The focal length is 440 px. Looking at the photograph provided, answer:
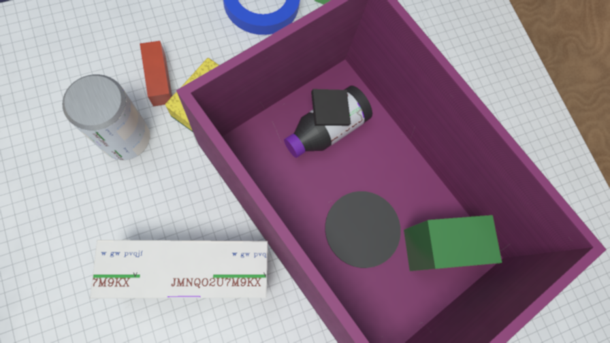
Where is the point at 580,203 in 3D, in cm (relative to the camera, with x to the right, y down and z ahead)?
(40.2, 4.6, 63.5)

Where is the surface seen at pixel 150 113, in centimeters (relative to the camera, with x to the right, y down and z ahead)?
(-21.3, -7.9, 59.9)

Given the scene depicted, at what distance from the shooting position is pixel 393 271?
0.577 m

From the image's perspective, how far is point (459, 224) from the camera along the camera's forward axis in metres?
0.512

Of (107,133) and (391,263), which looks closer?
(107,133)

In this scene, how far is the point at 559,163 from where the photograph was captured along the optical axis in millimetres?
647

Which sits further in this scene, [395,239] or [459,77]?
[395,239]

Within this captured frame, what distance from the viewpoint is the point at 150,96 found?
57.2 cm

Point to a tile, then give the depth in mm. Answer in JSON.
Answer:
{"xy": [330, 107], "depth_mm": 560}

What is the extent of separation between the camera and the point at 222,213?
22.63 inches

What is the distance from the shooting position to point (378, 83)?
60.7cm

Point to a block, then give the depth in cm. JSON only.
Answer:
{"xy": [156, 73], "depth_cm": 58.0}

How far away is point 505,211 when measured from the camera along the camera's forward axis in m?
0.530

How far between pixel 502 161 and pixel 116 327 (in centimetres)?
49.1

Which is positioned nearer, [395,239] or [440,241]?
[440,241]

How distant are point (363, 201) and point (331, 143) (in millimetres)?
91

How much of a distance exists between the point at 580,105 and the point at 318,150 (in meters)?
0.498

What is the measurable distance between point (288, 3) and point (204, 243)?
377mm

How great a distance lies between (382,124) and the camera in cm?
62.9

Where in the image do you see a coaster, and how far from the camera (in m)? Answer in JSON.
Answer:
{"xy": [363, 229], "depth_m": 0.582}

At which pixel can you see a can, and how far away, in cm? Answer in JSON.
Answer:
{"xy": [106, 116], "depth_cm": 46.6}
